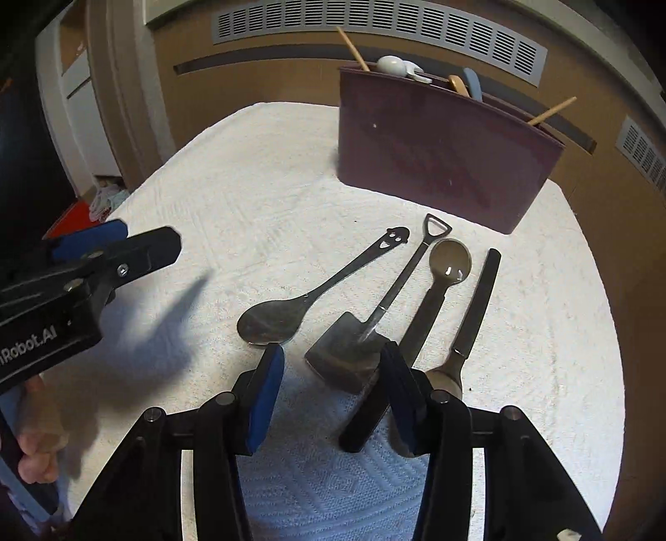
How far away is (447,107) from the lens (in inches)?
5.21

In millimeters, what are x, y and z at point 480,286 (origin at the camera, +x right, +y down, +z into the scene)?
(104, 3, 158)

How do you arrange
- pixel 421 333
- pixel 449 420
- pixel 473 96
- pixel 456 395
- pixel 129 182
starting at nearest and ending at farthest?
pixel 449 420, pixel 456 395, pixel 421 333, pixel 473 96, pixel 129 182

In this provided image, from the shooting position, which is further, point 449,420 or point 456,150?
point 456,150

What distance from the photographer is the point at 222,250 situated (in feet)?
0.550

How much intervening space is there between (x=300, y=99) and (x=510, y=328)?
478 mm

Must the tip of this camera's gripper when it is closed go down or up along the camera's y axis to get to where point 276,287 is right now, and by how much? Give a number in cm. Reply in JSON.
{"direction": "up", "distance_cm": 3.3}

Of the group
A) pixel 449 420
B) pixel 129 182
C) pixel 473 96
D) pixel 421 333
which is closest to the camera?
pixel 449 420

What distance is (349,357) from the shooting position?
130 millimetres

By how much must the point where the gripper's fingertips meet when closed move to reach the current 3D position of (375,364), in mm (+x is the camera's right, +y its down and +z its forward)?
(22, 6, -1)

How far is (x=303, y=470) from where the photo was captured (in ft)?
0.311

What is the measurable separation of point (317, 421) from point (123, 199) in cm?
143.6

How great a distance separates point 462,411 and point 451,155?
6.85 inches

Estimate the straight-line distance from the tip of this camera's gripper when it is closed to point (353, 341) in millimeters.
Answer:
13

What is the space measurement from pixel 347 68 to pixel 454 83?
0.325 feet

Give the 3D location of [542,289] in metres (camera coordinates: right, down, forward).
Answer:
(0.177, 0.006, 0.161)

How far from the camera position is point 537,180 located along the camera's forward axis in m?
0.143

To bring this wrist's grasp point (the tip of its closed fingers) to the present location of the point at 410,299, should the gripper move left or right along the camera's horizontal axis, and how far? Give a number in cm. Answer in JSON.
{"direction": "right", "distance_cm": 4.7}

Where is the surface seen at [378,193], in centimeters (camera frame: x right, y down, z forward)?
(4.1, -7.8, 21.3)

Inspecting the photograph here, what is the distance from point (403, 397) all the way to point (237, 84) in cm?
57.6

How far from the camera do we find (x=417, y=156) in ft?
0.570

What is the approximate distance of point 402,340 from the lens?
0.443 feet

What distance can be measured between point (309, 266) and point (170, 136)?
68.0 cm

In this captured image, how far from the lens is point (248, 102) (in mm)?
411

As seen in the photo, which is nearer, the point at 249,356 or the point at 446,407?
the point at 446,407

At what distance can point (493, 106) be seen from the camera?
0.534 feet
